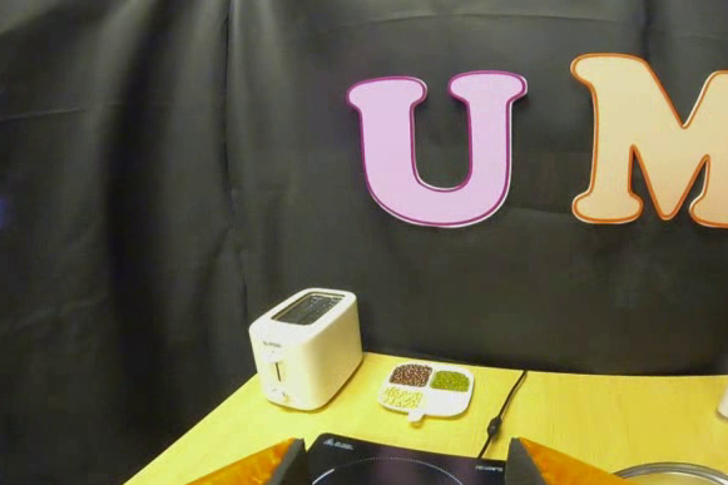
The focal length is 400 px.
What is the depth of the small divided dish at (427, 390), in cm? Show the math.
Actual size ≈ 15.0 cm
Edges: (381, 386), (470, 398)
Size in pixels = √((470 − 381)² + (398 − 386)²) = 90 px
Depth = focal length × actual size ÷ size in pixels = 400 × 15.0 ÷ 90 = 66.7 cm
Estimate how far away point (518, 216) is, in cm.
60.0
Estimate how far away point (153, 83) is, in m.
0.540
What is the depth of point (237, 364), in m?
0.770
